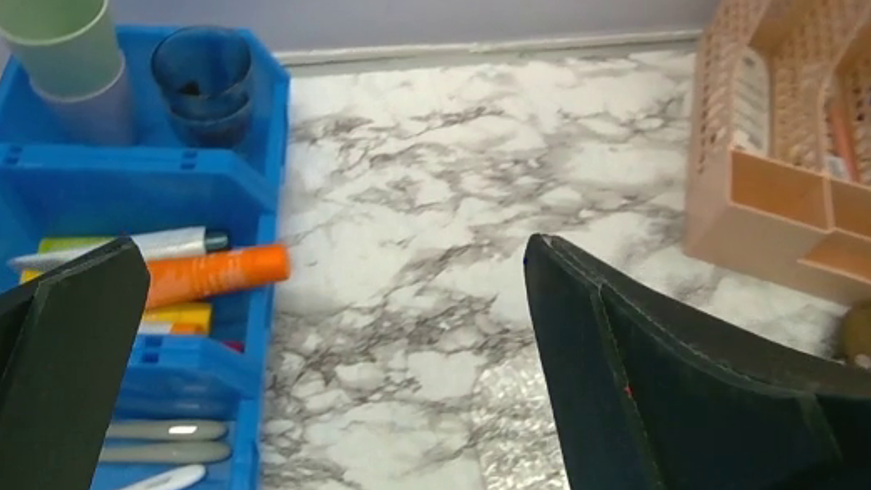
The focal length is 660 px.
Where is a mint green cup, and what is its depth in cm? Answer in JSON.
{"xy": [52, 19], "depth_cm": 54.8}
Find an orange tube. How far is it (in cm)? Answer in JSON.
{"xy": [201, 276], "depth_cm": 48.8}
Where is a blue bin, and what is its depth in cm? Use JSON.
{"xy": [9, 201], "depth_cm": 52.4}
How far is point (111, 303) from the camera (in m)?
0.129
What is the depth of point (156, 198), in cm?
52.9
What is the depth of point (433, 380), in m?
0.526
